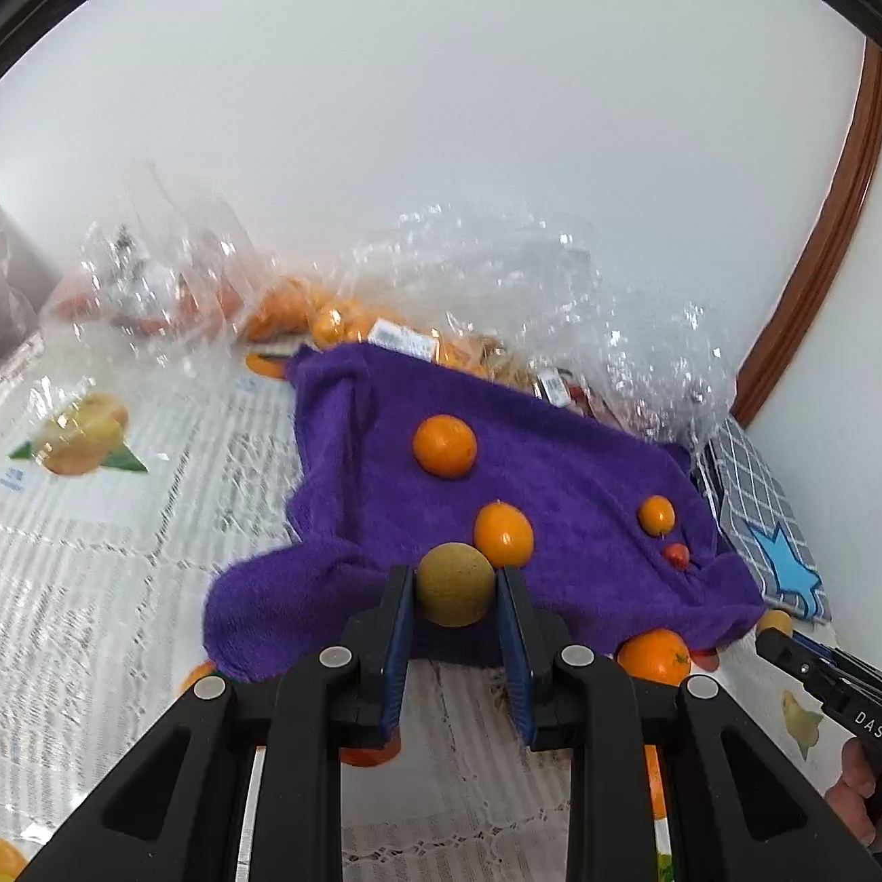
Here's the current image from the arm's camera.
Query: Does the orange @ x=503, y=531 fail to be farther from the lens than the yellow fruit @ x=454, y=577?
A. no
B. yes
Result: A
Query: Assuming the yellow fruit @ x=454, y=577 and the orange @ x=503, y=531 were identical in real size, which would cover more pixels, the yellow fruit @ x=454, y=577 or the orange @ x=503, y=531?
A. the orange
B. the yellow fruit
Result: B
